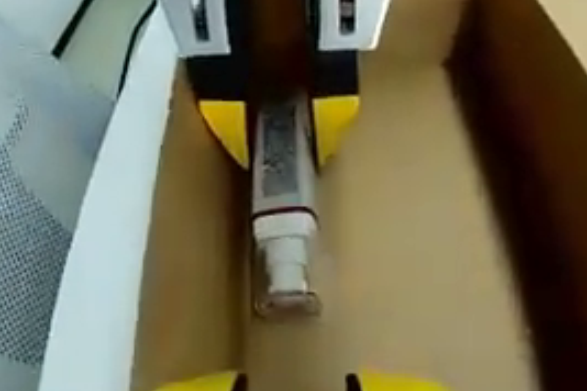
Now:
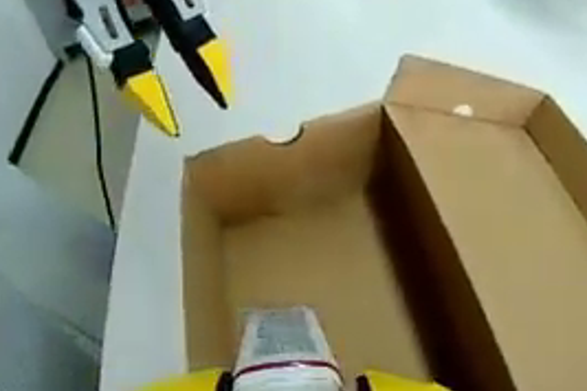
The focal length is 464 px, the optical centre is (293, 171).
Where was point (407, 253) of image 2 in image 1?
[501, 143]
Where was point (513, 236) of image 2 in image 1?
out of view
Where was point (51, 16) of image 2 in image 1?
out of view
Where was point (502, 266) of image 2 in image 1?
out of view
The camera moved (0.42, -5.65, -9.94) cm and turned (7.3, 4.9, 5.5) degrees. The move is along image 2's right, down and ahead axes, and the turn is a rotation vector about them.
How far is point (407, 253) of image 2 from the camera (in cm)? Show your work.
Match in image 1: (501, 143)
Lens distortion: too large to triangulate
Depth ≈ 33.8 cm
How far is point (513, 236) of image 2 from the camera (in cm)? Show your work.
Match in image 1: out of view, so can't triangulate
Depth ≈ 25.7 cm
